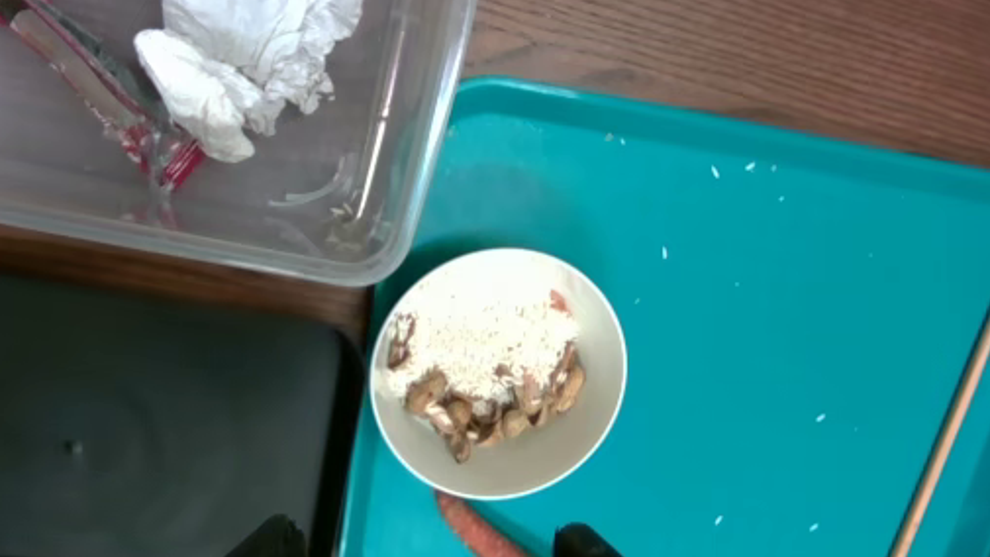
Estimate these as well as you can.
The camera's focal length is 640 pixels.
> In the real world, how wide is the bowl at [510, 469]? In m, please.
approx. 0.121 meters
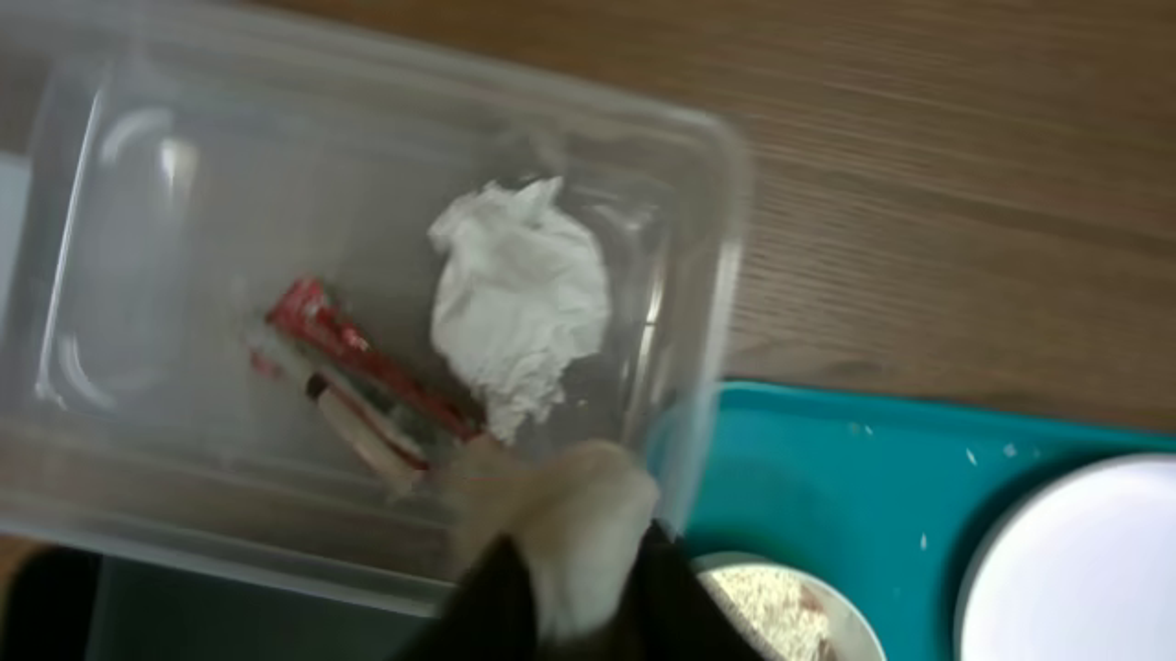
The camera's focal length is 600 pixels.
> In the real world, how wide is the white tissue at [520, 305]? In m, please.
approx. 0.088 meters
